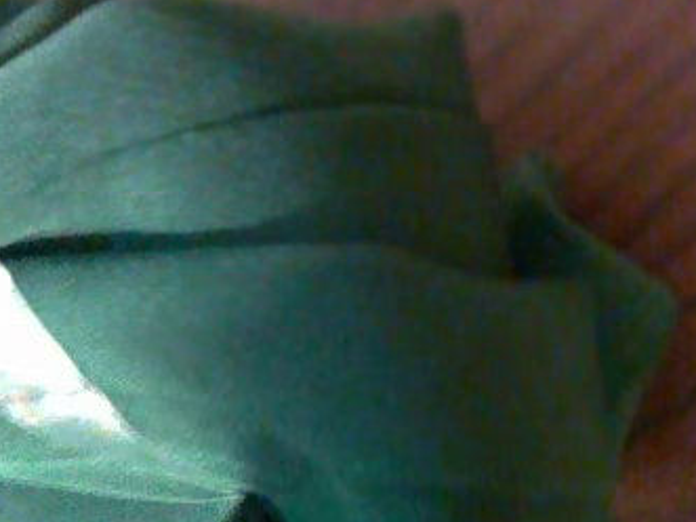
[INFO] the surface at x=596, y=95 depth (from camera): 7 centimetres
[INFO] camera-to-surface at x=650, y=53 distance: 7 centimetres
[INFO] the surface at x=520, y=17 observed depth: 8 centimetres
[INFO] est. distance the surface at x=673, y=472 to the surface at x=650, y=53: 5 centimetres
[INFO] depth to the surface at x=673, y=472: 8 centimetres
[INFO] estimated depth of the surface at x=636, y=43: 7 centimetres
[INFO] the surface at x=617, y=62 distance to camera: 7 centimetres
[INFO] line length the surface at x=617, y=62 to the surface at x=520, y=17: 1 centimetre
